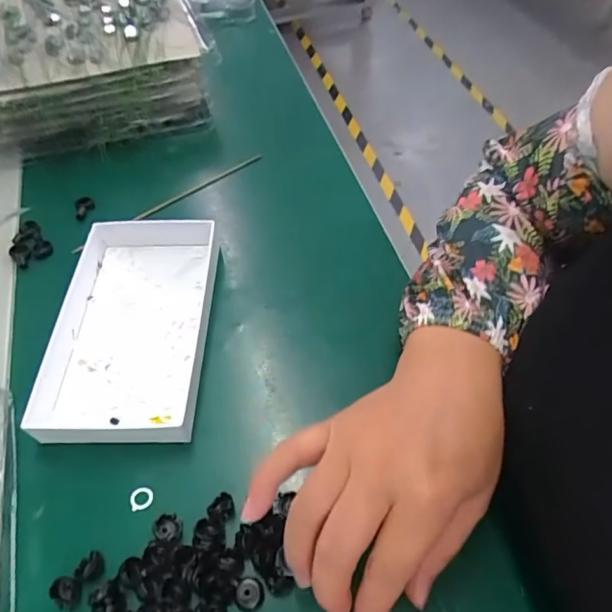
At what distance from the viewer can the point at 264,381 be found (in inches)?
13.13

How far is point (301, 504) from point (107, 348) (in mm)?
203

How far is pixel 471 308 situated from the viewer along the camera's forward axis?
0.272 meters

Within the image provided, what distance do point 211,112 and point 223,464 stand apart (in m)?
0.370

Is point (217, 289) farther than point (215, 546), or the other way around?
point (217, 289)

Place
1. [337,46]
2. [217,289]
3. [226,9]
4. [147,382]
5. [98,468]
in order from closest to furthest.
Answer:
[98,468], [147,382], [217,289], [226,9], [337,46]

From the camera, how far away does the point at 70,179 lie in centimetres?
47.8

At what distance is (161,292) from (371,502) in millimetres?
246

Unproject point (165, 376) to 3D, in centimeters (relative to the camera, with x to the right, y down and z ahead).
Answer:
(-9.7, 4.9, 33.5)

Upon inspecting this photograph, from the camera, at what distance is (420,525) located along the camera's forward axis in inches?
7.85

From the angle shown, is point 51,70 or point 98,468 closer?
point 98,468

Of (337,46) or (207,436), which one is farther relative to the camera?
(337,46)

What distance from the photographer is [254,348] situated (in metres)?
0.348

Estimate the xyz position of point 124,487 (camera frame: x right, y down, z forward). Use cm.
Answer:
(-11.1, 11.1, 29.2)

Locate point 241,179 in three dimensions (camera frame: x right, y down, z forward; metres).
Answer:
(-0.061, -0.119, 0.470)

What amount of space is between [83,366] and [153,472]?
3.90 inches

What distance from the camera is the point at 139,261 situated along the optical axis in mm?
404

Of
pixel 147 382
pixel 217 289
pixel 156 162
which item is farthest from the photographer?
pixel 156 162

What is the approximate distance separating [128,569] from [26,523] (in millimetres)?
72

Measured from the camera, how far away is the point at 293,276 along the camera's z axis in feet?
1.372

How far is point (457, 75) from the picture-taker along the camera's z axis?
225.4 cm

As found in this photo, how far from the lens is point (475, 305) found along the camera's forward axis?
27.3 centimetres

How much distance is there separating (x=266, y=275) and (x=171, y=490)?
188 millimetres
